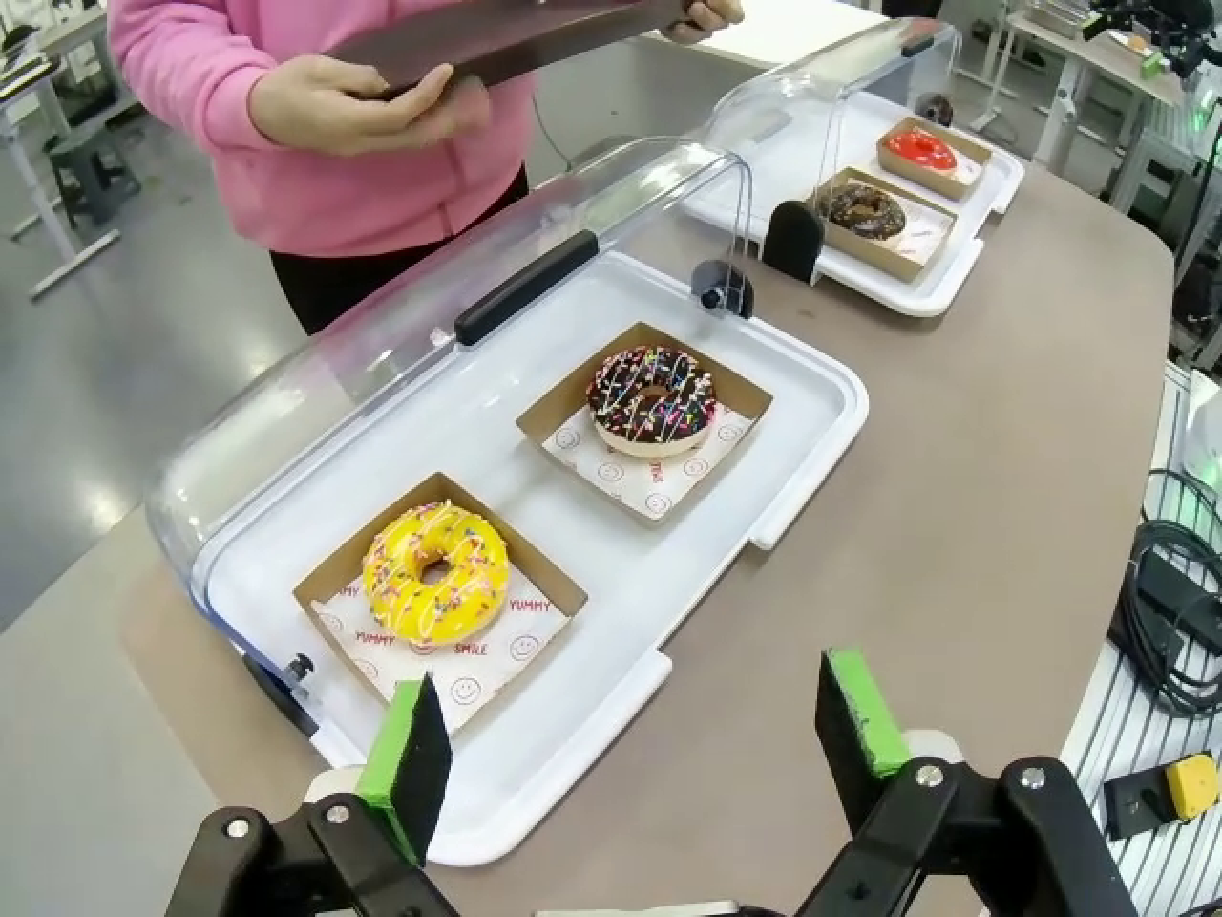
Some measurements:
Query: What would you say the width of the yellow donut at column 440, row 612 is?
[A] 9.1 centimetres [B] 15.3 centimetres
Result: A
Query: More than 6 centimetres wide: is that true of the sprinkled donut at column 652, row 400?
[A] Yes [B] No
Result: A
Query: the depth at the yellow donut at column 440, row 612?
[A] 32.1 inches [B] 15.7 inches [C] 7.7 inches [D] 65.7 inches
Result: B
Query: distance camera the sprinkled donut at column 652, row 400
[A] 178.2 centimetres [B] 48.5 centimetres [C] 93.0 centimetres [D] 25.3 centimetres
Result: B
